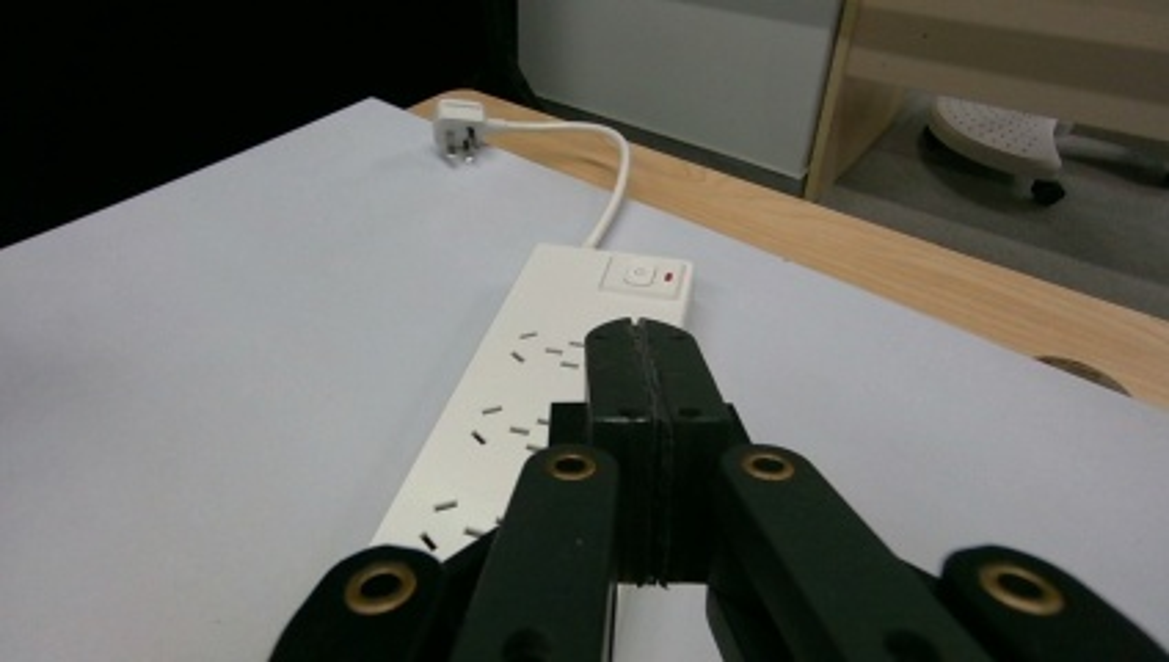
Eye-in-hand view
A robot reported the plug as the less distant object compared with the power strip. Was that report accurate?
No

Adding atmospheric haze in post, where far objects fade toward gray, which of the plug or the power strip would keep more of its original color?
The power strip

